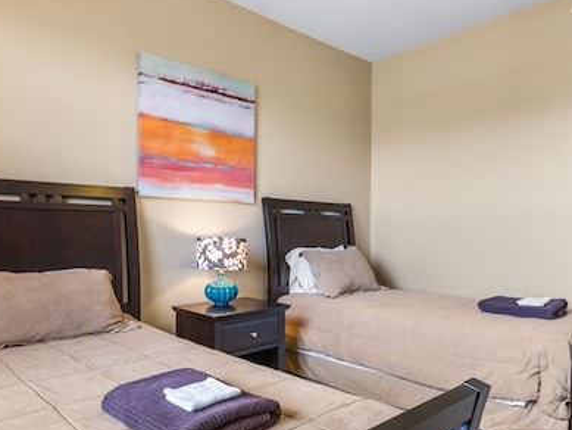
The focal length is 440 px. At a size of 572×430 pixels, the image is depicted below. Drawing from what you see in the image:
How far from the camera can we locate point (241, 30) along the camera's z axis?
3.52 m

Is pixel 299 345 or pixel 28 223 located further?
pixel 299 345

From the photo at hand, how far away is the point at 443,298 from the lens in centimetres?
343

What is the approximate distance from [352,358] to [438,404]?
6.22 feet

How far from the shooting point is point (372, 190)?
463cm

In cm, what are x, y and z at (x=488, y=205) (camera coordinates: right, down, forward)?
(172, -7, 383)

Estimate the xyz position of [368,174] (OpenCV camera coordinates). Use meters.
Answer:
(0.85, -0.41, 4.61)

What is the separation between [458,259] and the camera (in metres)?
3.99

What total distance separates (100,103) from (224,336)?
1.63m

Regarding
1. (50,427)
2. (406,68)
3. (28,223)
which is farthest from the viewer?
(406,68)

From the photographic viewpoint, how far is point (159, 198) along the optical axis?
117 inches

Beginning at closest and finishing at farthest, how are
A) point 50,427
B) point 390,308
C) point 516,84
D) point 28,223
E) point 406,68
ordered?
point 50,427 → point 28,223 → point 390,308 → point 516,84 → point 406,68

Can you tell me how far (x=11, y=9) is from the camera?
7.79 feet

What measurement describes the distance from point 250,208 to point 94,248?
1.33m

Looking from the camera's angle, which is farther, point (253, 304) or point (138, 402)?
point (253, 304)

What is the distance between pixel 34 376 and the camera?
4.75ft

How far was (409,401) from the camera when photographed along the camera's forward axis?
2639 millimetres

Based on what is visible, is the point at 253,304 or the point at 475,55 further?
the point at 475,55

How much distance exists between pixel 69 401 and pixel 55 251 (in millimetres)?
1353

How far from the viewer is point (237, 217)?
343cm

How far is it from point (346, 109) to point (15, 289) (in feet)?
11.0

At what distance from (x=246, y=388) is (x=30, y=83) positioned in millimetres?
2127

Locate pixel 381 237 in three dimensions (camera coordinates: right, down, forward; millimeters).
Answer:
(976, 243, 4545)
